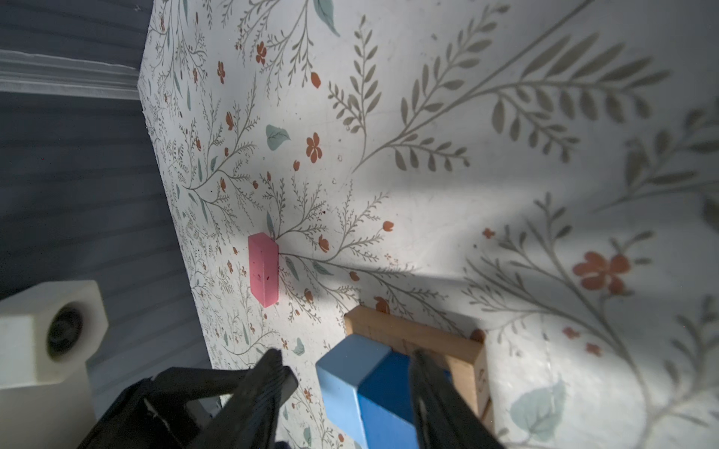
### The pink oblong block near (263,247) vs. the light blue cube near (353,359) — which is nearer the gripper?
Should be the light blue cube.

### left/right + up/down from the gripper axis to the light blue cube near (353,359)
The sideways and vertical offset from the gripper's axis to the light blue cube near (353,359) is 0.4 cm to the right and 2.9 cm down.

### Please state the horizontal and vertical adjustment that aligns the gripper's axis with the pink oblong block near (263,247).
Move 7.0 cm to the left and 3.2 cm down.

